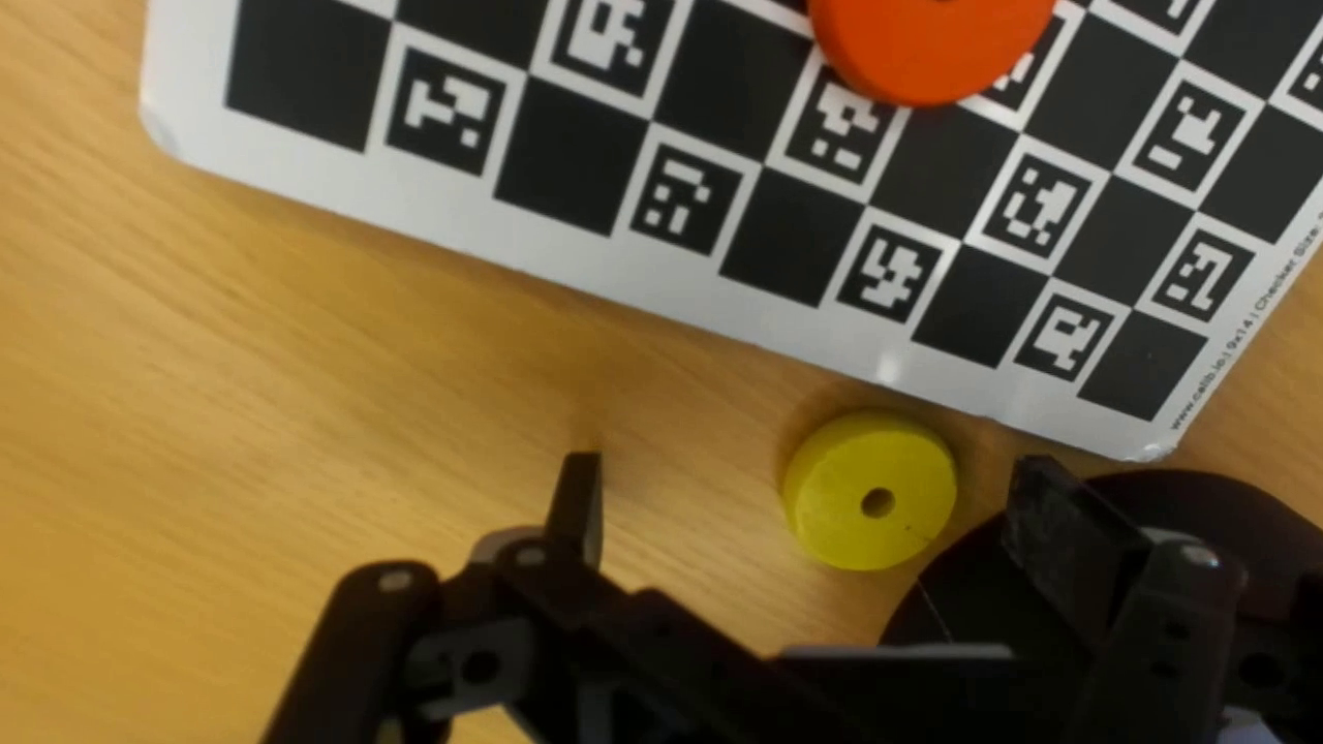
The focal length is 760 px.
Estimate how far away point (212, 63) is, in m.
0.108
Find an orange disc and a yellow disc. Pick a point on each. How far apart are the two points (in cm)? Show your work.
Orange disc: at (921, 53), depth ≈ 11.0 cm
Yellow disc: at (870, 473), depth ≈ 15.7 cm
Gap across the image ≈ 6.7 cm
Depth gap = 15.7 - 11.0 = 4.7 cm
Distance = √(gap across the image² + depth gap²) = √(6.7² + 4.7²) = 8.2 cm
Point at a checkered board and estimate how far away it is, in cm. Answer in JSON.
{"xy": [1021, 251], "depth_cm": 13.7}
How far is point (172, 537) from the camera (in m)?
0.164
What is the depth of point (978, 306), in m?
0.141
